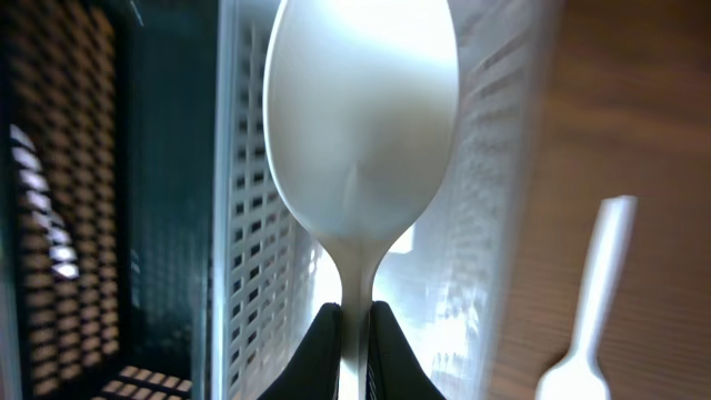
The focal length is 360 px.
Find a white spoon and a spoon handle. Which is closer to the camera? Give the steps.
White spoon: pixel (361, 81), depth ≈ 10.0 cm
Spoon handle: pixel (606, 251), depth ≈ 21.2 cm
Compare the depths: 10.0 < 21.2
Answer: white spoon
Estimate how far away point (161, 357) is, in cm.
28.4
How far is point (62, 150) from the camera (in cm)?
21.0
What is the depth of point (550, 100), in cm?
20.4
